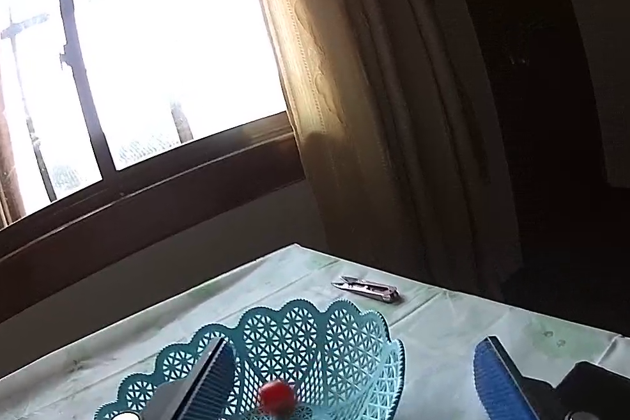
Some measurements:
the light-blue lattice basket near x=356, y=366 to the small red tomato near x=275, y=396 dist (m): 0.064
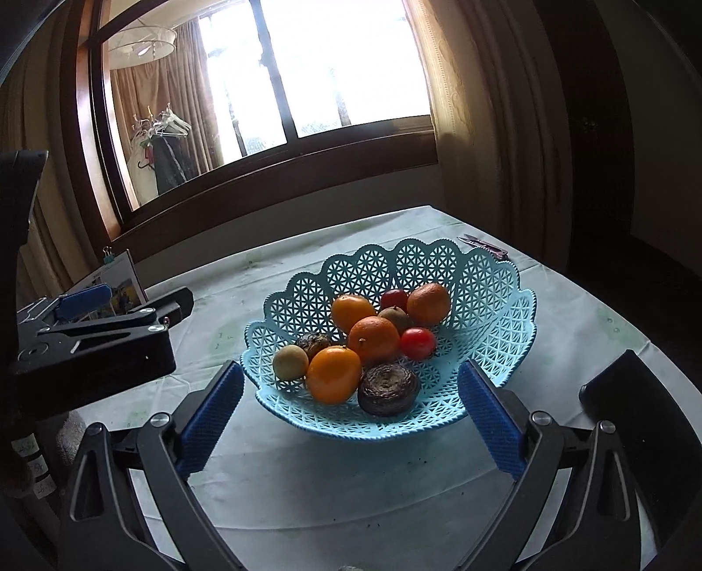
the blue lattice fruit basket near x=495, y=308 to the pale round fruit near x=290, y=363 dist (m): 0.160
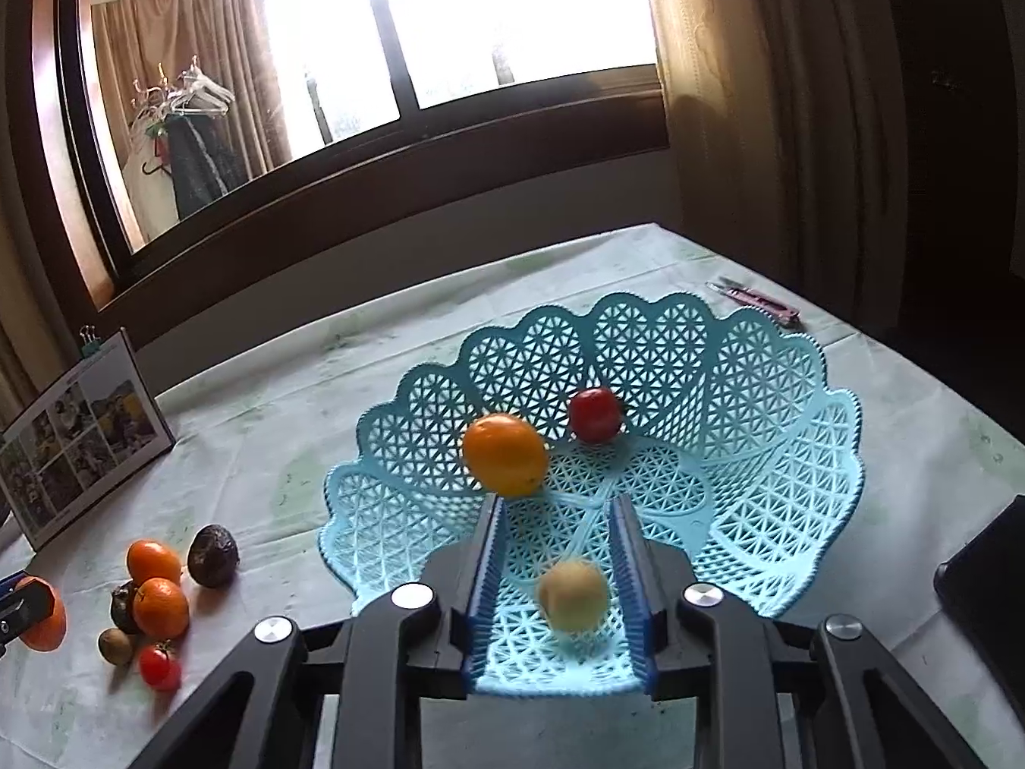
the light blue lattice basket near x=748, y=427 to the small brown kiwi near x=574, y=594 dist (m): 0.115
